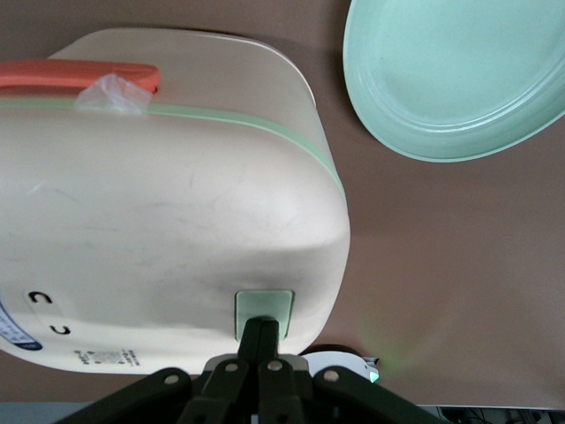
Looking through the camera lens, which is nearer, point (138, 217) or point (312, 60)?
point (138, 217)

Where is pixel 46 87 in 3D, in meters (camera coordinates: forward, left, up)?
(0.124, 0.088, 0.046)

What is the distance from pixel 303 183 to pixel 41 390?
2.555 ft

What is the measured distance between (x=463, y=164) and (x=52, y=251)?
13.10 inches

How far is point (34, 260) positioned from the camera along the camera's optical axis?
0.410 feet

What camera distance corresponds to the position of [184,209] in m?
0.118

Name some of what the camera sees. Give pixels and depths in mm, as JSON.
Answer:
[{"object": "button", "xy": [262, 309], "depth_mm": 152}]

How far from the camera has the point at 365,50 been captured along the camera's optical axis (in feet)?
0.800

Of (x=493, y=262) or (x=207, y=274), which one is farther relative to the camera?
(x=493, y=262)

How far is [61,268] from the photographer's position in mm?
129

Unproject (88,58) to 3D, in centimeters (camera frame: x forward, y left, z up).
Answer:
(17.7, 10.4, 8.1)

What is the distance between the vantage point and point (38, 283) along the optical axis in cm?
13.4

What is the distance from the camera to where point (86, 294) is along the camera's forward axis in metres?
0.139

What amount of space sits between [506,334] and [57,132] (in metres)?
0.649

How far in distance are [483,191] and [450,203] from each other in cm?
3.3

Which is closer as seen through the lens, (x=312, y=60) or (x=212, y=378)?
(x=212, y=378)

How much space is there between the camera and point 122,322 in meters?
0.153

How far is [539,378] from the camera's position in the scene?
660 mm
